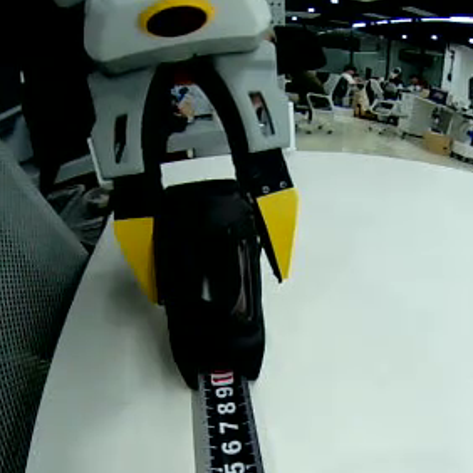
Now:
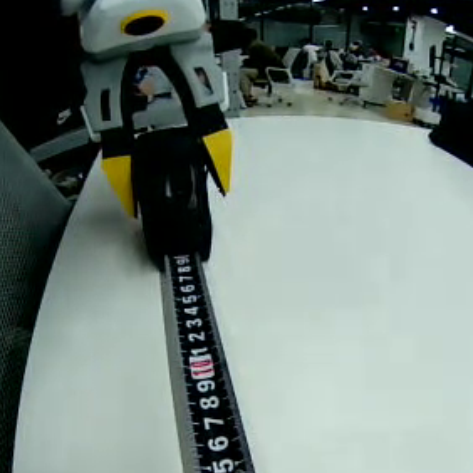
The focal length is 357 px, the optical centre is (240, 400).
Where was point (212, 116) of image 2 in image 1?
[270, 168]
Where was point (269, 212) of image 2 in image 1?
[332, 293]
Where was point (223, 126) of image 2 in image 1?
[286, 184]
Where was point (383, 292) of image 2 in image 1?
[470, 435]
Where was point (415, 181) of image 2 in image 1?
out of view
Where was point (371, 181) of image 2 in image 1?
[445, 251]
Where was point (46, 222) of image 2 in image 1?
[53, 274]
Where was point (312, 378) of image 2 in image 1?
out of view
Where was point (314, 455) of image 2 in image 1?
out of view
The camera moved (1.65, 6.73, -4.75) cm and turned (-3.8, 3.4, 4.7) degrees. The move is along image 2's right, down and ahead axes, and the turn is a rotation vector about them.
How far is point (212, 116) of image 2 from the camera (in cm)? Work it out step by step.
Same point in image 1: (270, 168)
Lens distortion: too large to triangulate
Estimated depth ≈ 18.2 cm
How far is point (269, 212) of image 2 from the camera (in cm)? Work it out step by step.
Same point in image 1: (332, 293)
Lens distortion: too large to triangulate
Estimated depth ≈ 26.5 cm
